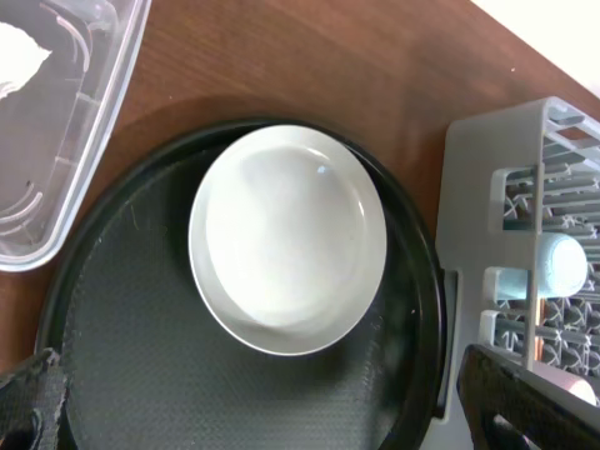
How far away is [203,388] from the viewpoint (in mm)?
305

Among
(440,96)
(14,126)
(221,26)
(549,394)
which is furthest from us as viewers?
(440,96)

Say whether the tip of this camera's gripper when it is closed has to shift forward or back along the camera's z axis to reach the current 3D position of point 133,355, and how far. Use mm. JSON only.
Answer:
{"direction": "forward", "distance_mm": 185}

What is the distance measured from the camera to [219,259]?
31.8cm

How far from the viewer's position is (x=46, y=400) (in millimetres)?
82

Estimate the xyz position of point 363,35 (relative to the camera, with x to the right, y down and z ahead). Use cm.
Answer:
(6.4, -19.4, 42.0)

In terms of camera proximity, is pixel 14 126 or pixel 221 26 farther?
pixel 221 26

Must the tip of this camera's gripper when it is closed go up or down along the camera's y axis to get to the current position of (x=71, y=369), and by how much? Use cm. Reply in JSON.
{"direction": "down", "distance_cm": 6.3}

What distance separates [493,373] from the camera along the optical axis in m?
0.09

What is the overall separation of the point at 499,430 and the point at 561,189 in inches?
21.37

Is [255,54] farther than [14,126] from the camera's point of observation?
Yes

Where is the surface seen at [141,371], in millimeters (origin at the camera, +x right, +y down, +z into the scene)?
(-114, 106, 282)

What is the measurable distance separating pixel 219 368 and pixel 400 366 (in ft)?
0.63

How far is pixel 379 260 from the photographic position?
0.39 m

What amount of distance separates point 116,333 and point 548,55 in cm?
64.8

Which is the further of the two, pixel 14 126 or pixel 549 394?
pixel 14 126

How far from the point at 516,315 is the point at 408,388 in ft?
0.41

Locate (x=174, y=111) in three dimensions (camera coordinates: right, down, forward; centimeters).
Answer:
(-9.8, -8.8, 30.9)

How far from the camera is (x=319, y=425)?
35.8cm

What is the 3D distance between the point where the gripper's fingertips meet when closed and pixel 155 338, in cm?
22.3

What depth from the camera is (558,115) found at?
0.42 metres

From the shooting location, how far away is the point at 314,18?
0.39 meters

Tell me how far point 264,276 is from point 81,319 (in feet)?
0.46

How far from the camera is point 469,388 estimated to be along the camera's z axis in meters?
0.10

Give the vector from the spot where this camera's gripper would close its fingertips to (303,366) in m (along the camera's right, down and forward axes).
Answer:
(0.011, 0.089, 0.259)

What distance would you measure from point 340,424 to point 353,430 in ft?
0.05

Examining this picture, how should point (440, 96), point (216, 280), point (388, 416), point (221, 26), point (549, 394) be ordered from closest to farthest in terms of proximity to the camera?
point (549, 394) → point (216, 280) → point (221, 26) → point (388, 416) → point (440, 96)
